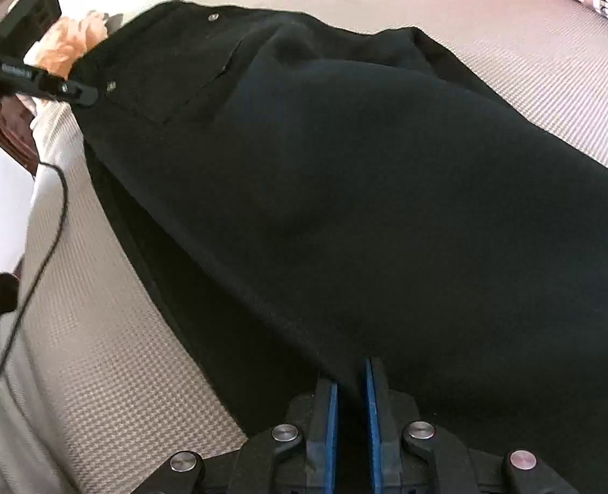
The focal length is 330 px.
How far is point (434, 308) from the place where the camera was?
112 millimetres

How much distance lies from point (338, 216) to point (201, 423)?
4.28 inches

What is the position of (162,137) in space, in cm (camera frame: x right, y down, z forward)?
(-9.1, -7.0, 19.1)

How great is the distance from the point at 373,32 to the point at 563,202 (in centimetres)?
20.5

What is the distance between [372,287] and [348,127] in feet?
0.261

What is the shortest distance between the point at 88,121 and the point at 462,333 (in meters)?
0.296

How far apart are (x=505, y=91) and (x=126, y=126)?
0.256m

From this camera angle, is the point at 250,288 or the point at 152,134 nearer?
the point at 250,288

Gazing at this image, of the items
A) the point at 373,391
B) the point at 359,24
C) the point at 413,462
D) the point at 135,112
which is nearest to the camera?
the point at 413,462

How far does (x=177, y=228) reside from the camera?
15.9 centimetres

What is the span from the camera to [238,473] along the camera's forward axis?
5.8cm

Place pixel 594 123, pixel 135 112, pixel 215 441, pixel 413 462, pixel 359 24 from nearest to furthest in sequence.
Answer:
pixel 413 462
pixel 215 441
pixel 594 123
pixel 135 112
pixel 359 24

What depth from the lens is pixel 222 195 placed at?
16.1 cm

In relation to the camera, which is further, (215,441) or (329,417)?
(215,441)

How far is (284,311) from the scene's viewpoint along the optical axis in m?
0.128

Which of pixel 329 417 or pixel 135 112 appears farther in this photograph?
pixel 135 112

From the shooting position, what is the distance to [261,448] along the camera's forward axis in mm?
66

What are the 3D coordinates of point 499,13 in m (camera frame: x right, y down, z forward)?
(0.174, -0.236, 0.223)

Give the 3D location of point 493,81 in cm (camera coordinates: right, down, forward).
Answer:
(12.1, -11.6, 17.8)

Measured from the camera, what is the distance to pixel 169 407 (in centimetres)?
13.5

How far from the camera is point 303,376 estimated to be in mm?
118

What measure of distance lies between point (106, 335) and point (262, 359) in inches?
4.15

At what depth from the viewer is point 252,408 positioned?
12.2cm
